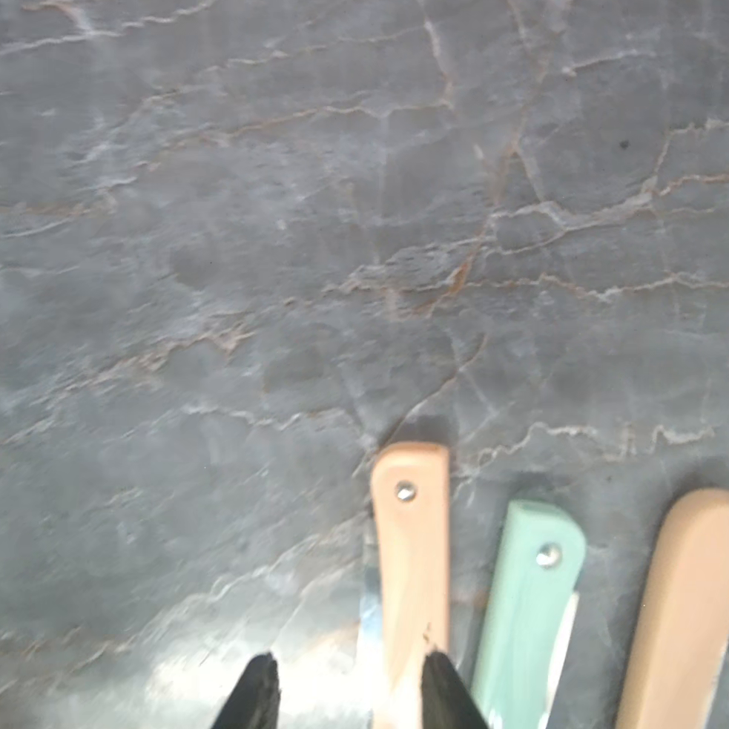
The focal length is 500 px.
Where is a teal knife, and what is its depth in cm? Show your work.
Position in the image: (529, 620)
Opposite edges: (482, 632), (566, 649)
Size in the image = sqrt((566 - 482)^2 + (649 - 632)^2) = 86 px
True size: about 2.4 cm
Depth = focal length * true size / size in the image = 500 * 2.4 / 86 = 14.0 cm
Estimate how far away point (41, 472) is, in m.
0.154
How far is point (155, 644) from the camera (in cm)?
15.6
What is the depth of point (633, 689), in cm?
14.3
